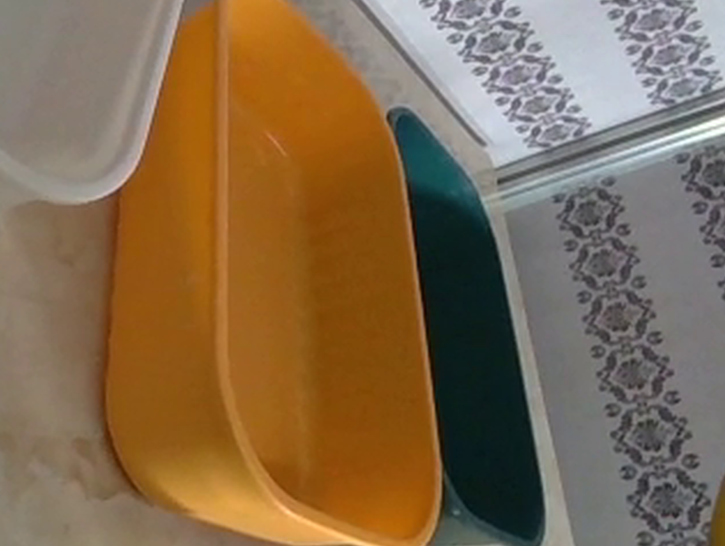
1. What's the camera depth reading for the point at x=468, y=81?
0.895 m
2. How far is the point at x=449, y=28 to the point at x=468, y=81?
0.087 m
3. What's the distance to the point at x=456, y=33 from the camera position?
0.827 m
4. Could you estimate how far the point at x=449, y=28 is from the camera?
0.819 m
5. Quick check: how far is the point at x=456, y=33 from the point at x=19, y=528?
0.650 m
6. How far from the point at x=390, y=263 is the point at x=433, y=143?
0.145 m
